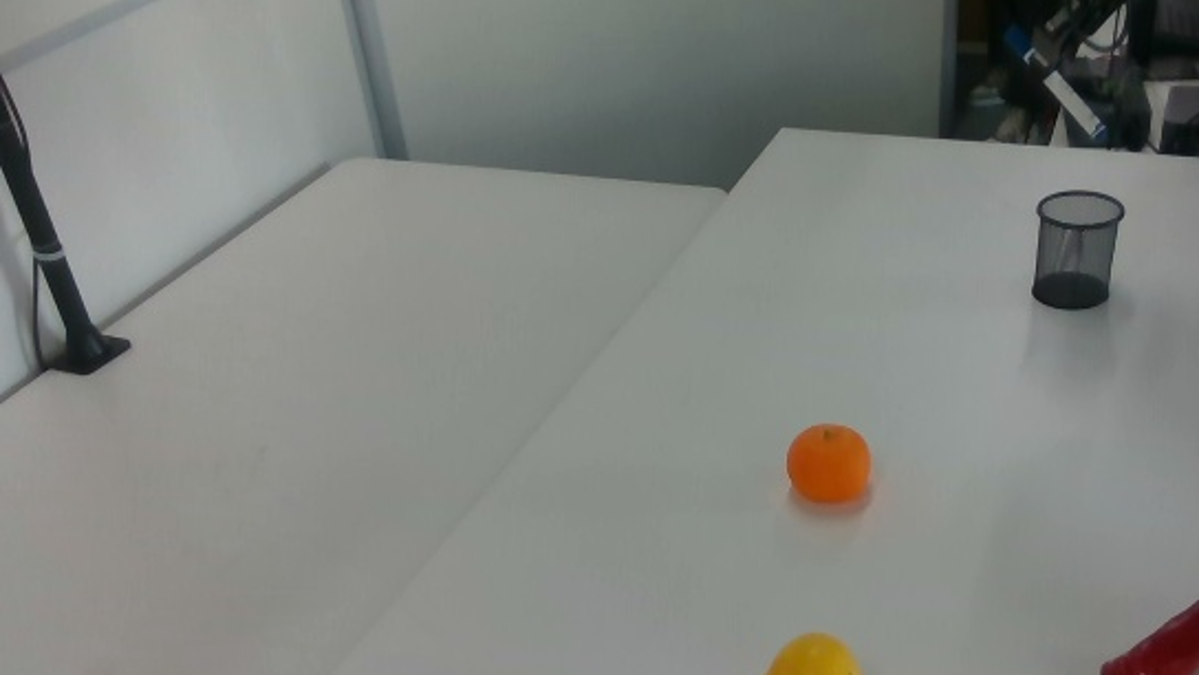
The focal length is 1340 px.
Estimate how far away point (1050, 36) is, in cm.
125.1
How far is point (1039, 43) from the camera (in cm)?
129.2
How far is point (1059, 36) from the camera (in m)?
1.242
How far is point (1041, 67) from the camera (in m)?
1.325
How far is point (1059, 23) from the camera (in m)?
1.244
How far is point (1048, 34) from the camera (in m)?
1.252
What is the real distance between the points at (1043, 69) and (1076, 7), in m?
0.091
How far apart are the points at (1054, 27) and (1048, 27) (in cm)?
0.6
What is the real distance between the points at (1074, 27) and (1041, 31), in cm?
3.6
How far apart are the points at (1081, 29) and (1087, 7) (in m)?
0.036
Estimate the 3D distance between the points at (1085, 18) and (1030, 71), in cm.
8.8
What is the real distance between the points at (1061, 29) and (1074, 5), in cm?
2.5
